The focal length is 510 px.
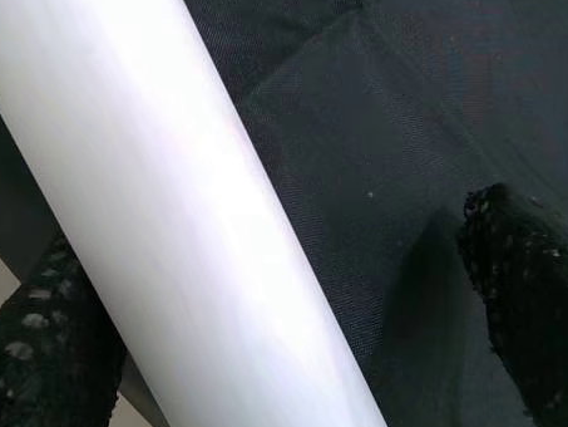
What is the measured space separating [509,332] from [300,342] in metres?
0.036

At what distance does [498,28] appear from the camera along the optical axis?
12.5 cm

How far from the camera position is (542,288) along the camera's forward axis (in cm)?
7.4

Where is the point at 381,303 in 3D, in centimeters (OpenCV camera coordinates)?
(1.9, 1.8, 10.3)

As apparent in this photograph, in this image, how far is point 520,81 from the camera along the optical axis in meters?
0.132

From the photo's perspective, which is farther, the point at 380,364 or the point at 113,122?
the point at 380,364

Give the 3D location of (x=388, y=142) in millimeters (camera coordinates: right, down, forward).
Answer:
(23, -16, 114)

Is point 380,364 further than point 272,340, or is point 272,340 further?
point 380,364

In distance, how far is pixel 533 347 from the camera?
0.075 m

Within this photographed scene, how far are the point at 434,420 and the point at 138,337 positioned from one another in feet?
0.222

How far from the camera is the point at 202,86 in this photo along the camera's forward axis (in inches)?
2.60

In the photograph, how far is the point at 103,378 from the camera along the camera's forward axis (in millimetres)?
72

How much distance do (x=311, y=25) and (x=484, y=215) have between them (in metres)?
0.055

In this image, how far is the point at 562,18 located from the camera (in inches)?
4.79

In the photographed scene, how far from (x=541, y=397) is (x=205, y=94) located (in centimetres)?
6.4

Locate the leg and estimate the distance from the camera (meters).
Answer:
[151,196], 0.062 meters

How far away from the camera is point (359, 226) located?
0.104 m
